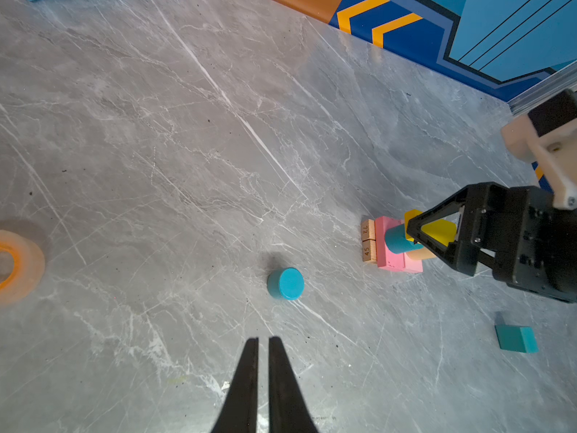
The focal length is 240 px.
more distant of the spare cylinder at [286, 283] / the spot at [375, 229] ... The spot at [375, 229]
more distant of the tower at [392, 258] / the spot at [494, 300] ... The spot at [494, 300]
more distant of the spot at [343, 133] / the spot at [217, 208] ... The spot at [343, 133]
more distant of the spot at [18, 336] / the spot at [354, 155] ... The spot at [354, 155]
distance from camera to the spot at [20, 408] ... 15.4 cm
